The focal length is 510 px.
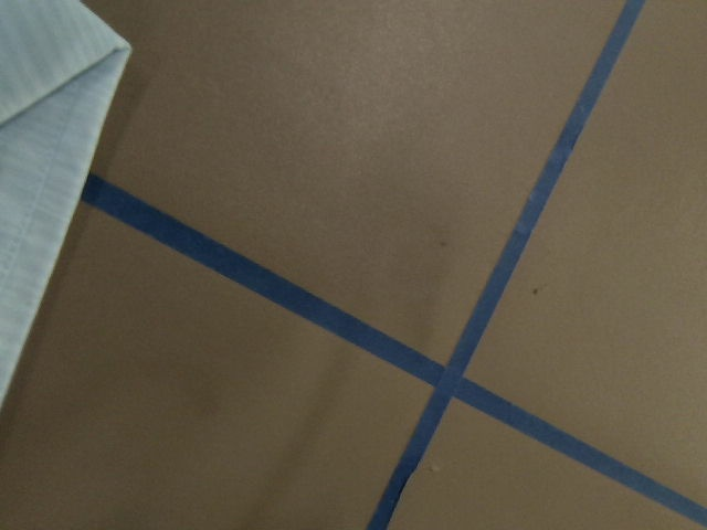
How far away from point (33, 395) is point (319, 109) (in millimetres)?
144

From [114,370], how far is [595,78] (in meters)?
0.252

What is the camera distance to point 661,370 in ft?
0.907

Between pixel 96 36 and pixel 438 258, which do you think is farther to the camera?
pixel 438 258

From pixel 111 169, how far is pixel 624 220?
24.0 centimetres

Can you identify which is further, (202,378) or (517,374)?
(517,374)

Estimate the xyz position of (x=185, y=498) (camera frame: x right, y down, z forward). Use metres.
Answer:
(-0.063, 0.087, 0.190)

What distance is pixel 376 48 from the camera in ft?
0.687

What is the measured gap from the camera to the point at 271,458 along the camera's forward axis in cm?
20.1

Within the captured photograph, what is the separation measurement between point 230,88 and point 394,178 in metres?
0.074

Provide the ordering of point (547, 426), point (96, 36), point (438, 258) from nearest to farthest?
point (96, 36)
point (438, 258)
point (547, 426)

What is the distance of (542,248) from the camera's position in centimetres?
24.5

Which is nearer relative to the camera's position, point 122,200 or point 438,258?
point 122,200

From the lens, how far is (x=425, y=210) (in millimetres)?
221

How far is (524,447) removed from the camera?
24.6cm

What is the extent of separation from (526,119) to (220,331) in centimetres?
16.7

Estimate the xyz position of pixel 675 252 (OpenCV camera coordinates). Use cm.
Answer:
(17.5, -0.6, 27.8)

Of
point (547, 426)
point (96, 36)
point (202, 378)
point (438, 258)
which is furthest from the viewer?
point (547, 426)

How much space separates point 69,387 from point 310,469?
9.6 centimetres

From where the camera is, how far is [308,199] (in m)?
0.202

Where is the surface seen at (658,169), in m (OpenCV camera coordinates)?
(0.162, -0.050, 0.271)

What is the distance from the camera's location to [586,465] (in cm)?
26.0

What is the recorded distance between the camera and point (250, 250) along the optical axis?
19.5 centimetres
